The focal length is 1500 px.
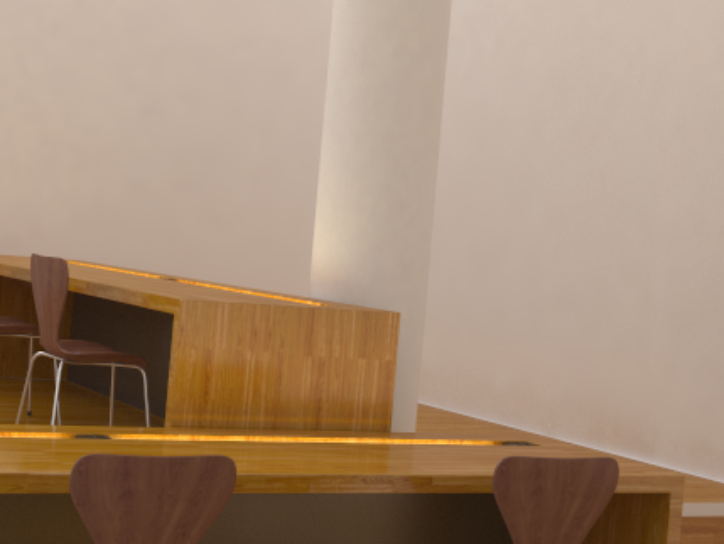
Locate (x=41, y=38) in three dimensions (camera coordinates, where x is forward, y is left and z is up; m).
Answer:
(7.87, 1.71, 1.25)

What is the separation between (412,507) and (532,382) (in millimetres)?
2446

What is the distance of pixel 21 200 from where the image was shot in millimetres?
7871

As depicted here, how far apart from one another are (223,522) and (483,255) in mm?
3356

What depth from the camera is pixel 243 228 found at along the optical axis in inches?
335

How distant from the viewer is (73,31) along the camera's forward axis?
26.1ft

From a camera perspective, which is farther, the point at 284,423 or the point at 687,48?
the point at 687,48

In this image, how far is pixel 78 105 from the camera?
799 cm

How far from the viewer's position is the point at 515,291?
24.0 feet

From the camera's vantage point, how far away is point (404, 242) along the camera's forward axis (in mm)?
5282

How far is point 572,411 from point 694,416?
2.60 ft

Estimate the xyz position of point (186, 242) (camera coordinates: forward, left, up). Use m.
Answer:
(8.35, 0.99, 0.17)

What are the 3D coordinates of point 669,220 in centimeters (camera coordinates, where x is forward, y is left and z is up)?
(638, -129, 22)

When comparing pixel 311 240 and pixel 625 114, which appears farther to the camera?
pixel 311 240

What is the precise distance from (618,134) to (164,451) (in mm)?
3412

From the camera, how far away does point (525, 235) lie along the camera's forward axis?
726 cm

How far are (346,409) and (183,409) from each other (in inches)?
21.9

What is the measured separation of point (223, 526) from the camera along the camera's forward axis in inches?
176

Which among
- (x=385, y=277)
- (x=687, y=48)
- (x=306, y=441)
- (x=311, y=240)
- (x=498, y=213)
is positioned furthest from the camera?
(x=311, y=240)

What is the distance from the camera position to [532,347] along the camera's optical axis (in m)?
7.16

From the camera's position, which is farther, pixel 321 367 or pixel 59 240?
pixel 59 240

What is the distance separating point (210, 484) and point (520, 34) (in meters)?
4.53

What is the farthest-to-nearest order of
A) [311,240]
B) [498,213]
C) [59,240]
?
1. [311,240]
2. [59,240]
3. [498,213]
